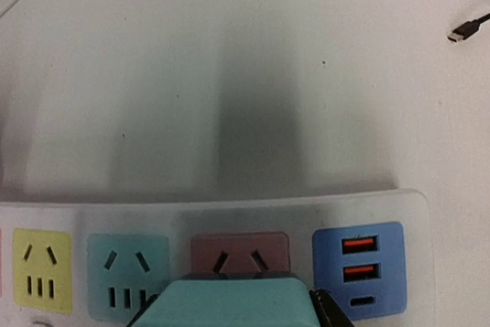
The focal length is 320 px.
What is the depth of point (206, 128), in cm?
14.3
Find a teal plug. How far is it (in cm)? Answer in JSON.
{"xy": [227, 323], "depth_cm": 6.1}
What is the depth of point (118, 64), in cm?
15.7
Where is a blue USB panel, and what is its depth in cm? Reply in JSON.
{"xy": [359, 270], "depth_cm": 9.4}
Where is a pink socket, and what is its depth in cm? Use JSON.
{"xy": [240, 252], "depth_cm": 9.9}
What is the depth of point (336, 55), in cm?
15.0
